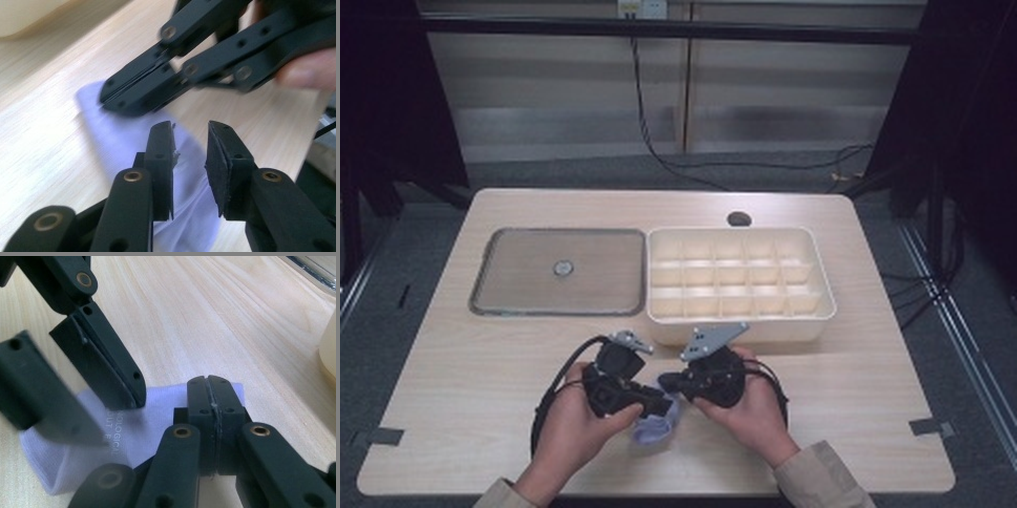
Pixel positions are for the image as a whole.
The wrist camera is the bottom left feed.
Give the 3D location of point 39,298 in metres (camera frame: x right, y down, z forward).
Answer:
(-0.122, -0.080, 0.227)

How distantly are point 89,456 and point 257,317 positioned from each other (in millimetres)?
146

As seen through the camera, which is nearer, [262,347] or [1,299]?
[262,347]

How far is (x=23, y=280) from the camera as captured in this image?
0.813 ft

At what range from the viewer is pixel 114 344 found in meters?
0.081

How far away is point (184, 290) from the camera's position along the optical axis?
0.657 ft

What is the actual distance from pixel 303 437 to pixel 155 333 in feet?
0.405

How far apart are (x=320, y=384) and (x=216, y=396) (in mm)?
98

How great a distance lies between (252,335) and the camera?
0.161 metres

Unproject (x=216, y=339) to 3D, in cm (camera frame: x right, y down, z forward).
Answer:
(3.6, -3.1, 16.5)

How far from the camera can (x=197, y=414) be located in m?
0.063

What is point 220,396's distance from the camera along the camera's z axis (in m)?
0.071

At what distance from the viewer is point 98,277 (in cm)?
23.2

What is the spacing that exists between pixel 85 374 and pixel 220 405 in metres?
0.054

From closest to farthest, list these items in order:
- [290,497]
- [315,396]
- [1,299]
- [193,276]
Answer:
[290,497]
[315,396]
[193,276]
[1,299]

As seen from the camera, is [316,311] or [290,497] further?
[316,311]

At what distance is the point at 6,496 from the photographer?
5.17 inches

